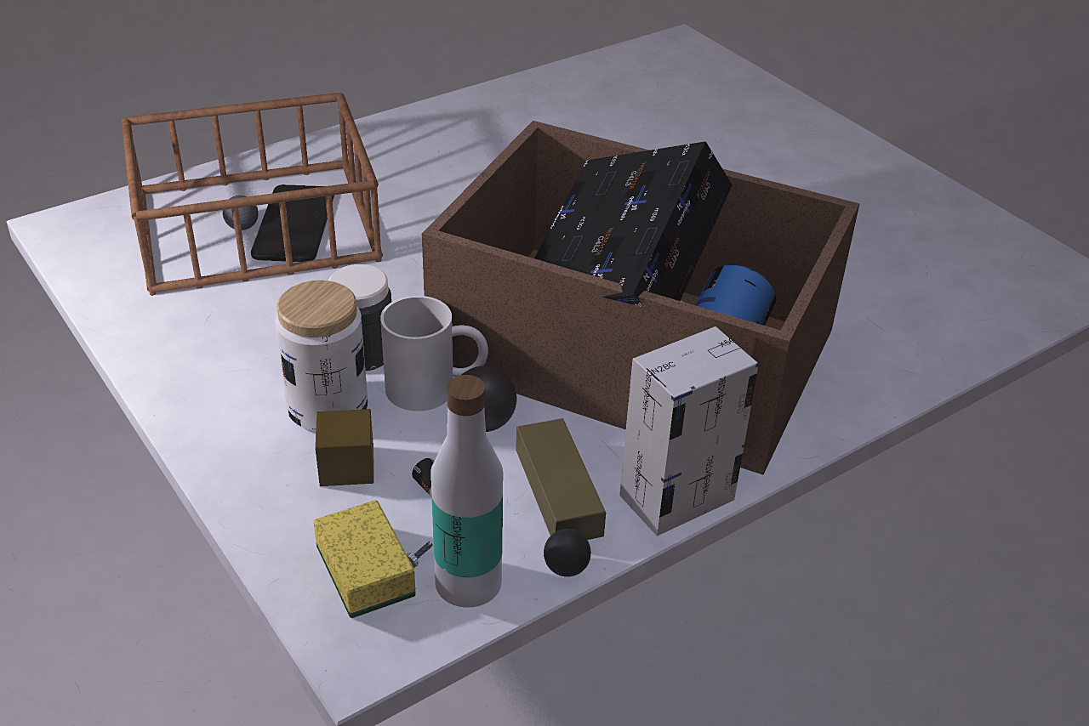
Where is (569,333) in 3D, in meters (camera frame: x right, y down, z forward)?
(0.025, -0.029, 1.259)

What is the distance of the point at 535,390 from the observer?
4.352ft

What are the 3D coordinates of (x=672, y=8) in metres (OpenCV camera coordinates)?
(0.382, -1.058, 3.788)

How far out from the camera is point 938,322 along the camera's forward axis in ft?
4.788

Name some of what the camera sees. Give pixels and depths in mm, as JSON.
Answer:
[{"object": "block", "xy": [344, 447], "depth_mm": 1198}, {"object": "mug", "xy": [422, 357], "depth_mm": 1271}]

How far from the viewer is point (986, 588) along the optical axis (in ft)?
6.828

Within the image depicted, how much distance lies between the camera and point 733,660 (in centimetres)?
195.4

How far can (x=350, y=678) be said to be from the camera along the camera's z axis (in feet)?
3.470

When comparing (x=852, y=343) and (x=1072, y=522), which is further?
(x=1072, y=522)

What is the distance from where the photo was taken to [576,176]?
1454 mm

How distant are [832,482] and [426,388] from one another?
1.167m

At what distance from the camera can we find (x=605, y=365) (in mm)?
1263

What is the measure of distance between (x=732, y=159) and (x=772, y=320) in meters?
0.362

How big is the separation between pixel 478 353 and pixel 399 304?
0.095 m

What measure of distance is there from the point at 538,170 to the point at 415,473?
1.417 feet

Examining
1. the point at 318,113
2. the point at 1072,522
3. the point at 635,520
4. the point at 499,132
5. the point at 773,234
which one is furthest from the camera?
the point at 318,113

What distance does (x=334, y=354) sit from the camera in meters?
1.222

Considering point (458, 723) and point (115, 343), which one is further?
point (458, 723)
